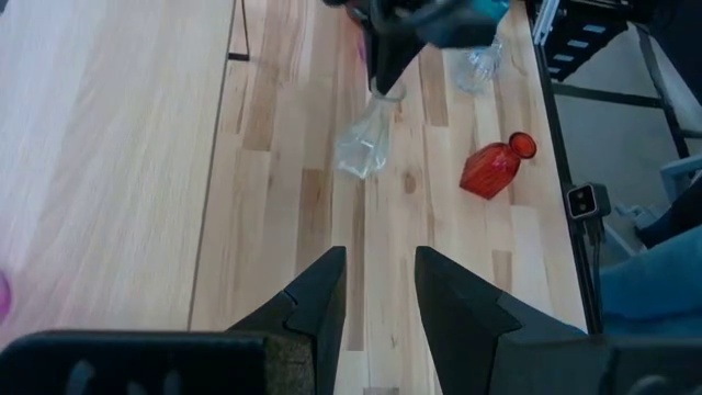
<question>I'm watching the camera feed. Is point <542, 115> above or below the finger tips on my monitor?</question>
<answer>Above</answer>
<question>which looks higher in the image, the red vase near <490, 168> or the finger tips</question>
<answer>The red vase near <490, 168></answer>
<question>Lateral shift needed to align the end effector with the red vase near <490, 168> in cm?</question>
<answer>17.3 centimeters to the right</answer>
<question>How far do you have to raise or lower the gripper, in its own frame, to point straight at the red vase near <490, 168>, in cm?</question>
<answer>6.6 centimeters down</answer>
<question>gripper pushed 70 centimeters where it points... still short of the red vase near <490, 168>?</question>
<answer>No</answer>
